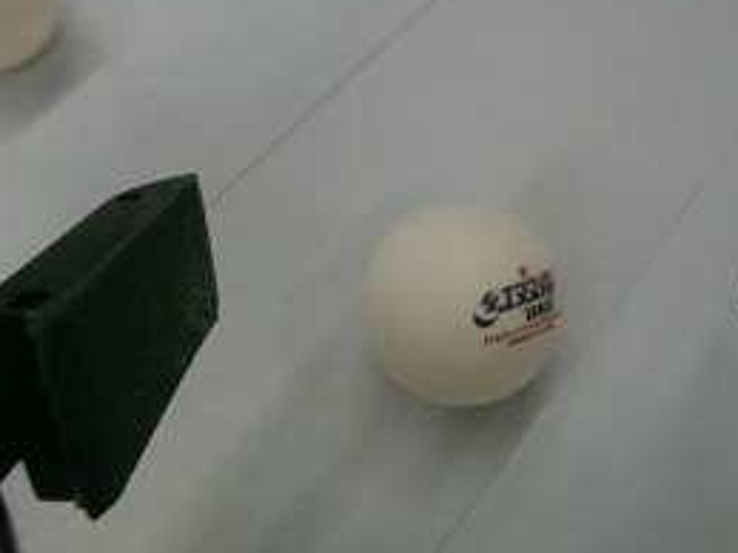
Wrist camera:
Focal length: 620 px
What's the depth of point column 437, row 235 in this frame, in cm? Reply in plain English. Point column 437, row 235 has a depth from the camera of 11.1cm.
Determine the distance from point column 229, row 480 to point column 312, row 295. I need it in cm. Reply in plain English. A straight line from point column 229, row 480 to point column 312, row 295 would be 4.3cm long.
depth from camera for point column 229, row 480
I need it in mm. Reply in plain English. Along the camera's viewing axis, point column 229, row 480 is 132mm out.
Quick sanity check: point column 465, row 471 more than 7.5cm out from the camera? yes
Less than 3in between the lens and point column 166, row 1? no
